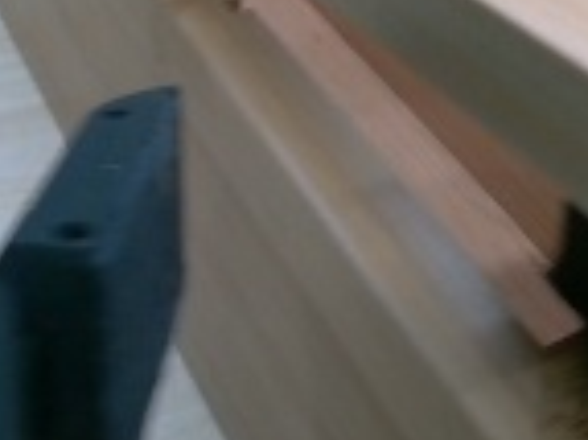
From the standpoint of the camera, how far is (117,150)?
0.289 feet

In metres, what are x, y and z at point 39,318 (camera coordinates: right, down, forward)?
(-0.021, 0.008, 0.076)

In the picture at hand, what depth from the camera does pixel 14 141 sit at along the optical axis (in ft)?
0.705

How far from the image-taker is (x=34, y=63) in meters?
0.226

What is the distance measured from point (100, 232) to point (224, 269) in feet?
0.194

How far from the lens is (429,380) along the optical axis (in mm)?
84

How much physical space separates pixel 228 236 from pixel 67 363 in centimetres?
5.2

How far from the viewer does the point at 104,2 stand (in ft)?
0.530

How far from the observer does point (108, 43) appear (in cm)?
16.6

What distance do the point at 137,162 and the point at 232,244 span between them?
42 millimetres

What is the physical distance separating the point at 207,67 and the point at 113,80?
0.200 feet

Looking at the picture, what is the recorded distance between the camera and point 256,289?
12.1 cm

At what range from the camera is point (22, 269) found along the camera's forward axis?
2.93 inches

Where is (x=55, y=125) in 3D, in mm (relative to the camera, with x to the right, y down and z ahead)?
(-59, -24, 221)

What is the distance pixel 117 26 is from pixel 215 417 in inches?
2.93

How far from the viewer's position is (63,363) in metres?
0.077

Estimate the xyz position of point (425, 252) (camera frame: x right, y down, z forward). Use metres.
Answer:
(0.013, 0.003, 0.090)
